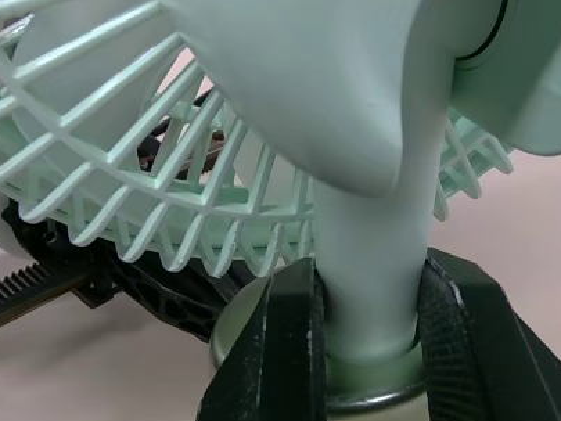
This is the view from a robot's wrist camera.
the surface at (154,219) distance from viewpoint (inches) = 3.5
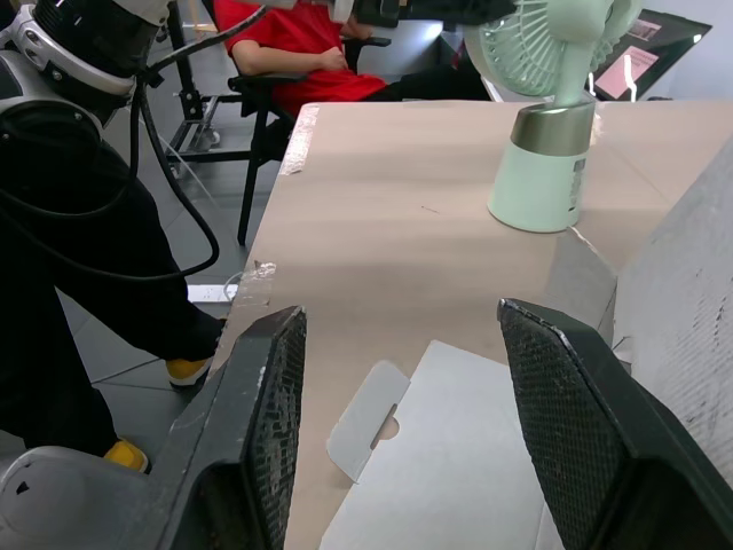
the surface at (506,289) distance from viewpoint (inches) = 12.7
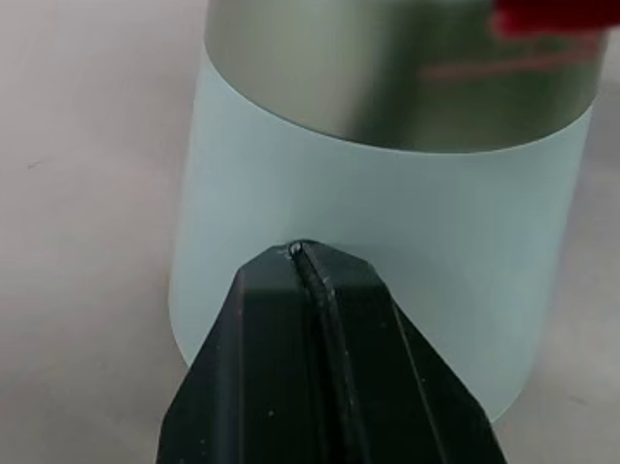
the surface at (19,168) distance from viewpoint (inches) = 6.8
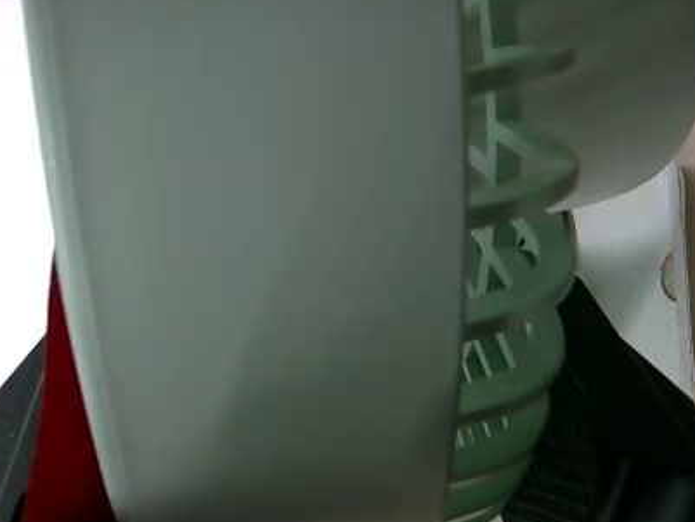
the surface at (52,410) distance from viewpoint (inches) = 2.3
